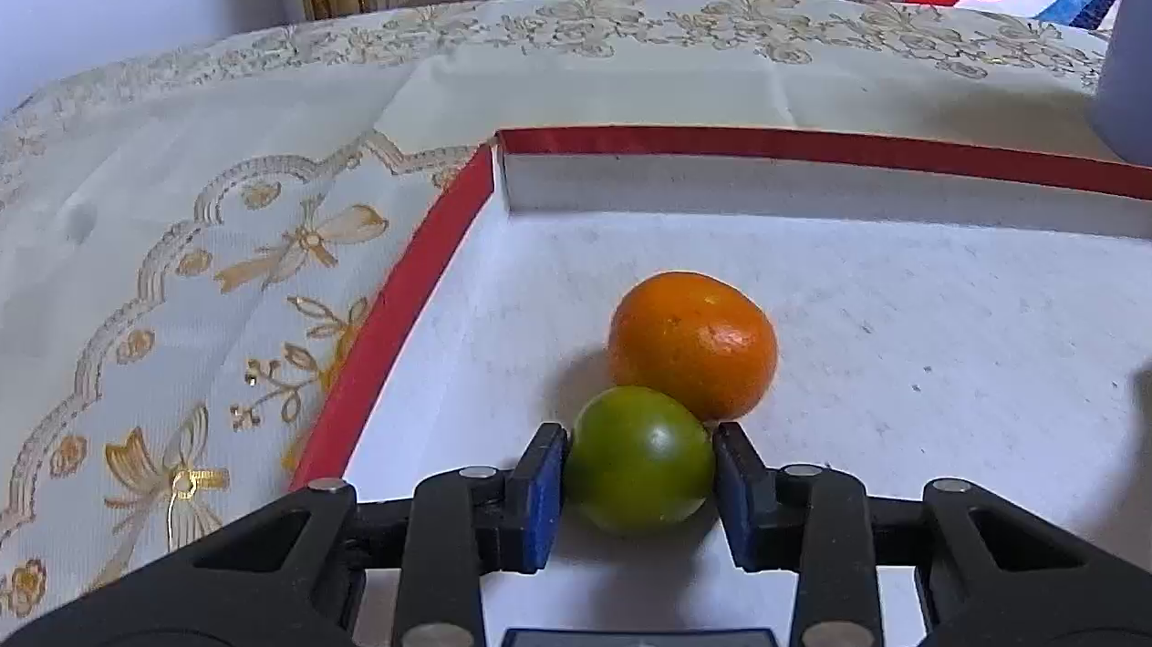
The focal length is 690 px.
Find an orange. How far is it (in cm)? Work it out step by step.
Position in the image: (689, 338)
Endpoints: (615, 310), (772, 376)
Span in the image = √((772 - 615)² + (376 - 310)²) = 170 px
Actual span ≈ 4.3 cm
Distance from the camera = focal length · actual span / span in the image = 690 · 4.3 / 170 = 17.5 cm
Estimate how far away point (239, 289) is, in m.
0.23
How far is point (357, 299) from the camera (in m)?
0.23
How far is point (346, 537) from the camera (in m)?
0.09
